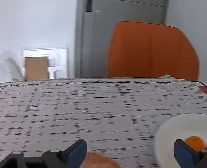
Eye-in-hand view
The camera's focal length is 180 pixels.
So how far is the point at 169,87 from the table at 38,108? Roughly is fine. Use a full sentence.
In the real scene, the point at 169,87 and the table at 38,108 are separated by 35 centimetres, point to point.
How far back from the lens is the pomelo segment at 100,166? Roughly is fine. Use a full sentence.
Along the camera's viewing axis, the pomelo segment at 100,166 is 22 centimetres out.
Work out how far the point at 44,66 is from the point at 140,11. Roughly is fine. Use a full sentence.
Measured point to point, the point at 44,66 and the point at 140,11 are 106 centimetres apart.
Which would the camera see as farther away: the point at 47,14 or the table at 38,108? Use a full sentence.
Of the pair the point at 47,14 and the table at 38,108, the one farther out is the point at 47,14.
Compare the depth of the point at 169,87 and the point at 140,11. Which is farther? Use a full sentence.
Given the point at 169,87 and the point at 140,11, the farther one from the lens is the point at 140,11.
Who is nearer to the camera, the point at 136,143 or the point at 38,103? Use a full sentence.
Of the two, the point at 136,143 and the point at 38,103, the one nearest the camera is the point at 136,143.
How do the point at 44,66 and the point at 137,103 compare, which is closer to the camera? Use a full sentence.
Depth-wise, of the point at 44,66 and the point at 137,103, the nearer is the point at 137,103.
